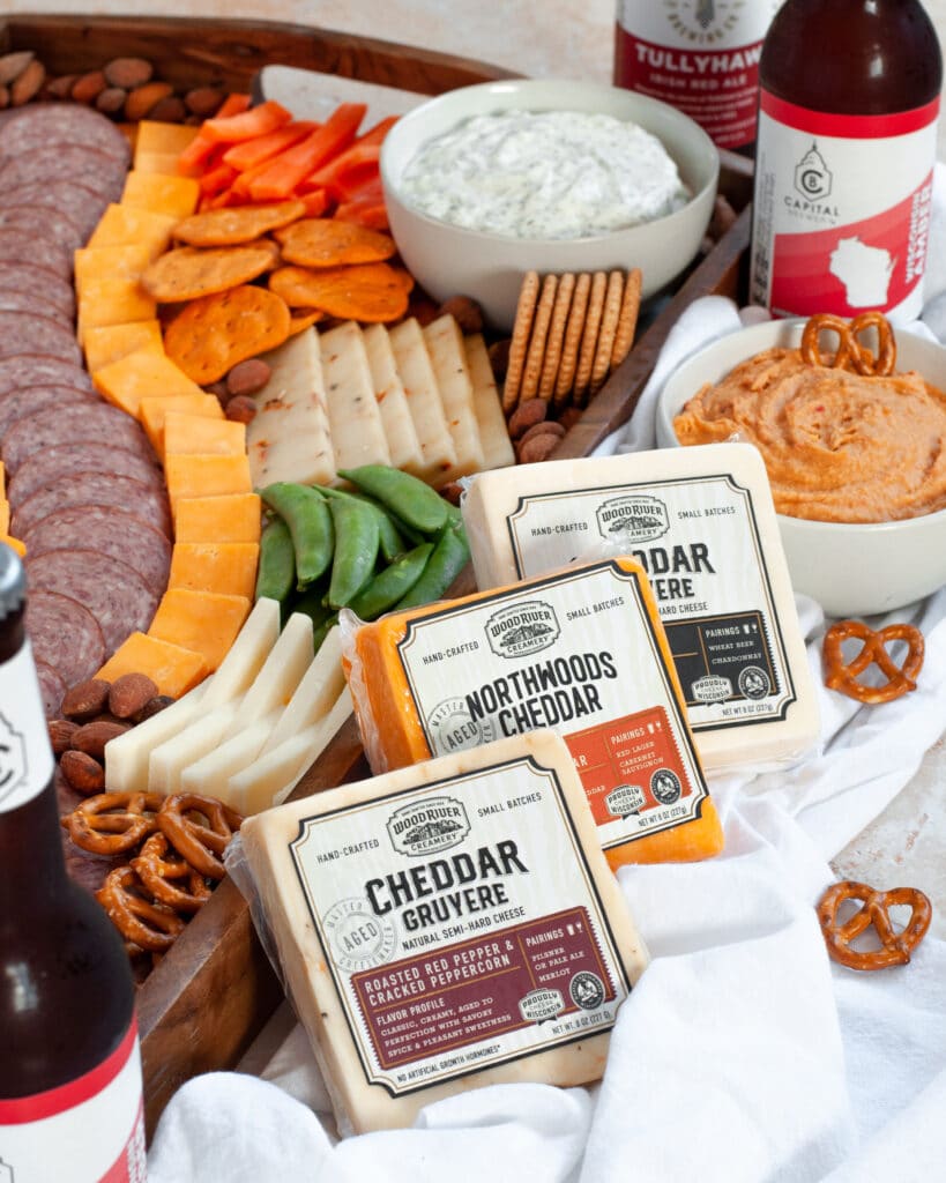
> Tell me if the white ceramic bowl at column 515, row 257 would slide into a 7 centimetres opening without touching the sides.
no
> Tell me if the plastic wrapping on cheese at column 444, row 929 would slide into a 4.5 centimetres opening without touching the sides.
no
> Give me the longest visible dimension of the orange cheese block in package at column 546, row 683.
10.2 centimetres
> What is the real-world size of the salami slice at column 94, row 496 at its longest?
5.1 centimetres
